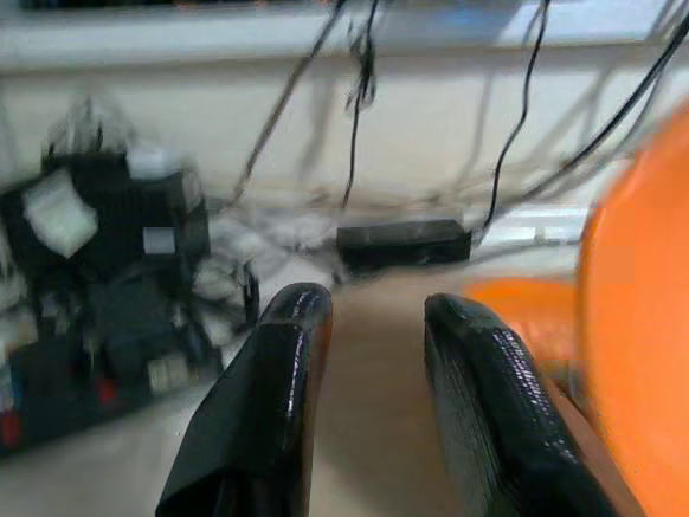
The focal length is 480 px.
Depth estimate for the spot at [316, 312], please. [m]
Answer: Roughly 0.085 metres.
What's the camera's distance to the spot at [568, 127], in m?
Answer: Roughly 0.494 metres.
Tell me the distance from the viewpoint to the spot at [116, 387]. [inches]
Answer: Roughly 11.7 inches.
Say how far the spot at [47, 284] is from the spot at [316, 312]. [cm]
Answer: Roughly 40.8 centimetres.
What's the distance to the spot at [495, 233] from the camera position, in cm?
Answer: Roughly 52.5 centimetres.
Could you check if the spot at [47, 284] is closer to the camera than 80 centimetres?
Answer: Yes.
